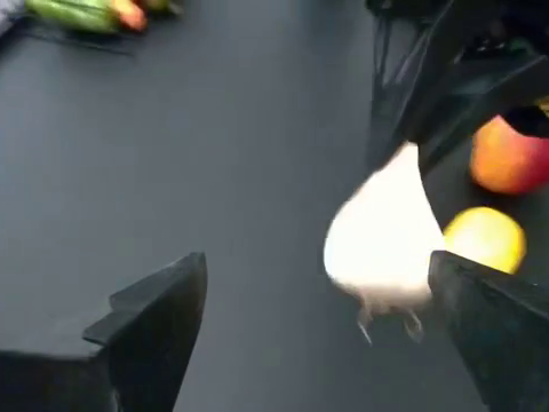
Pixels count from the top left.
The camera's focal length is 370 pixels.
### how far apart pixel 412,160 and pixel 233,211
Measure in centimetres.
19.9 centimetres

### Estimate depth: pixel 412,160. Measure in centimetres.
16.0 centimetres

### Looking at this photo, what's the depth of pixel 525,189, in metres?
0.310 metres

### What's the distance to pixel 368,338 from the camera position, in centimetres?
27.2 centimetres

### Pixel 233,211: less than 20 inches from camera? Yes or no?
yes

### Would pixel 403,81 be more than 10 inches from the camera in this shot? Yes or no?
no

